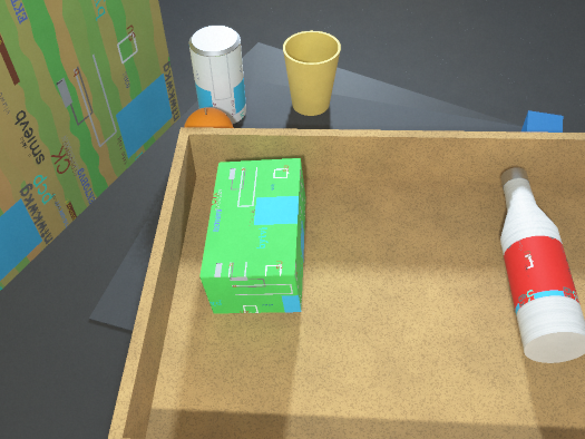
What's the depth to the cup at 314,76, in inches? Format: JSON Answer: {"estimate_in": 32.6}
The can at 218,70 to the cup at 314,76, how far, in inches? Format: JSON Answer: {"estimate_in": 4.9}
Need depth of the spot at 133,432 from the camera. Use inches. Format: JSON Answer: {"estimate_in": 21.3}
If I drew a straight line from the bottle at 539,277 to the box at 255,237, how long would it be, in inches? Format: JSON Answer: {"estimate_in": 11.3}
What's the distance between the spot at 350,47 and the spot at 154,349, in inches? Format: JSON Answer: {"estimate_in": 66.9}
How far does the spot at 350,47 lie from the point of view of this shot, in inches? Format: JSON Answer: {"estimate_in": 83.5}
At what distance from the camera does the bottle at 539,277 appear, in inches? Format: JSON Answer: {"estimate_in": 24.7}
